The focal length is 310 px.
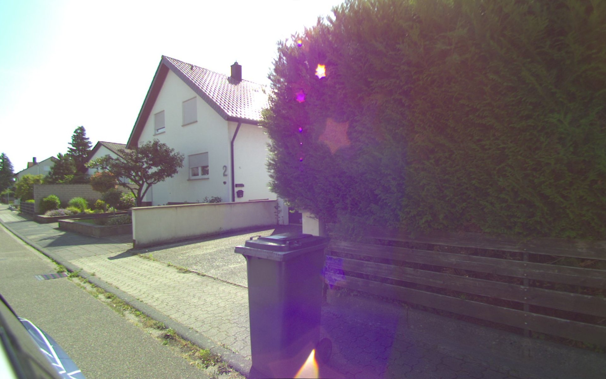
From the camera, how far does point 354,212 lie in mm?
3517

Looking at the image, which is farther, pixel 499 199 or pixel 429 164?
pixel 429 164

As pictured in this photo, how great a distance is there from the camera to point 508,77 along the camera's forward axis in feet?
8.11

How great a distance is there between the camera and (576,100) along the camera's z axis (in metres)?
2.27

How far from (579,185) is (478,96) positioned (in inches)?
38.2

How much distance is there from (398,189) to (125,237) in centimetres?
997

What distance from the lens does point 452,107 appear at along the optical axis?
8.82 ft

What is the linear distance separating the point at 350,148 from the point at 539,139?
163 centimetres

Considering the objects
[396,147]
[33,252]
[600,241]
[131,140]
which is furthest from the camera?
[131,140]

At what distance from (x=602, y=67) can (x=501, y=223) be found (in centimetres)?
123

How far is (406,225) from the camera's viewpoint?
313cm

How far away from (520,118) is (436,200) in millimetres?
929

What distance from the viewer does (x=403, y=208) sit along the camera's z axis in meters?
3.20

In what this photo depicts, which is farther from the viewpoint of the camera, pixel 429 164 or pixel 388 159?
pixel 388 159

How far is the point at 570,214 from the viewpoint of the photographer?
236 centimetres

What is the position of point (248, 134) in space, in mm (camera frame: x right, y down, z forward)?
(-2314, -2452, 14581)

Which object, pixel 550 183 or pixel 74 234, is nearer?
pixel 550 183

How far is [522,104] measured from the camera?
2475 millimetres

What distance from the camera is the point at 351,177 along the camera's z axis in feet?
11.7

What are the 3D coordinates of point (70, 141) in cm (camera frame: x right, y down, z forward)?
(-3229, -654, 4465)

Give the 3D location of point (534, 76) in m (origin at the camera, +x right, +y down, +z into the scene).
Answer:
(1.76, -0.81, 2.34)

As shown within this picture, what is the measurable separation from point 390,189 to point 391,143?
0.46 m

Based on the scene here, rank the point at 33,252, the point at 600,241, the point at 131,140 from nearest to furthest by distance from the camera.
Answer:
the point at 600,241
the point at 33,252
the point at 131,140
